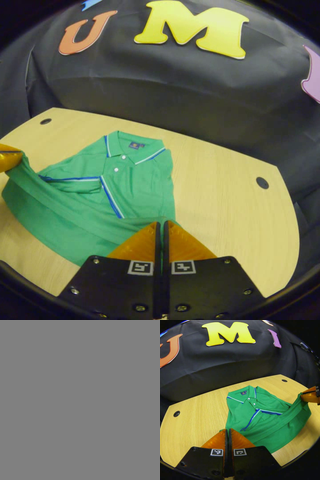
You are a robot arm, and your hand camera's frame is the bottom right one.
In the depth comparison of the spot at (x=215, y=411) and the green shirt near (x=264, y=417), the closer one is the green shirt near (x=264, y=417).
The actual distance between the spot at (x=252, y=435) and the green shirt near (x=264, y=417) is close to 98 millimetres.
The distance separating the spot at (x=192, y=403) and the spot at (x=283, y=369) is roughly 892 millimetres.
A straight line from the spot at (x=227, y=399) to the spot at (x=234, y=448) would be 286 millimetres long.
